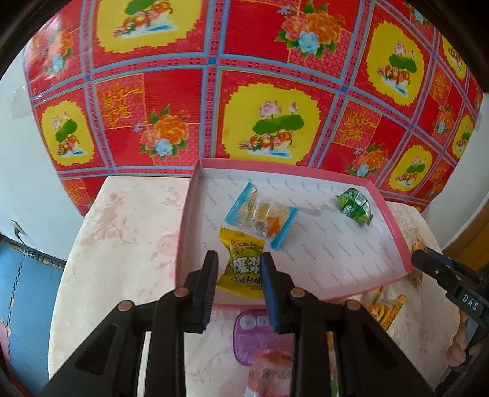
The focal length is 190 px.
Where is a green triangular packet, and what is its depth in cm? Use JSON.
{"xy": [354, 205], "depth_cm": 21.6}
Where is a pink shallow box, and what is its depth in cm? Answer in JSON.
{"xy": [394, 231], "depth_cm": 19.9}
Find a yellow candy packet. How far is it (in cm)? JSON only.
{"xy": [241, 263], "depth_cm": 11.5}
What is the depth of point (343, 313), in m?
0.062
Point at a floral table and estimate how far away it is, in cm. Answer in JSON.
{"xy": [122, 244], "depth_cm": 16.8}
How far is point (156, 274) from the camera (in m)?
0.156
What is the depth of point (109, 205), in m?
0.196
